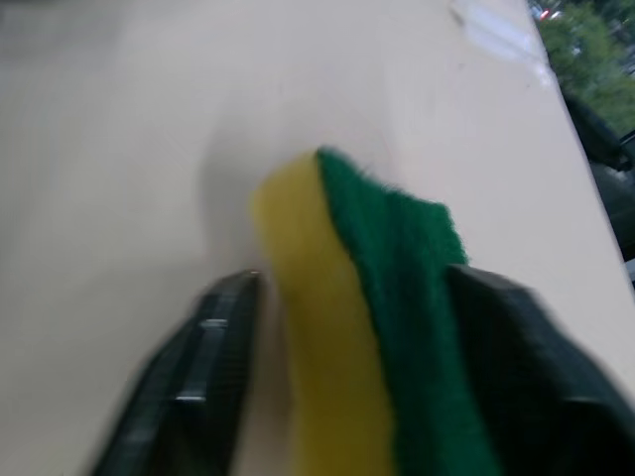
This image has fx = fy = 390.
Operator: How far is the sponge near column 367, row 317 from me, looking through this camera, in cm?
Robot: 9.4 cm.
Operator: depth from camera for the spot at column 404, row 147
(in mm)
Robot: 183 mm.
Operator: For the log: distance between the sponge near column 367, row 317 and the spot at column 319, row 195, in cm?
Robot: 3.5 cm.
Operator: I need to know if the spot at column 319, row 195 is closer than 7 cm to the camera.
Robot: No.
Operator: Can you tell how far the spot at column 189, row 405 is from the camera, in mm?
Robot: 61 mm.
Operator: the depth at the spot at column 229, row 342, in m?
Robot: 0.072 m.
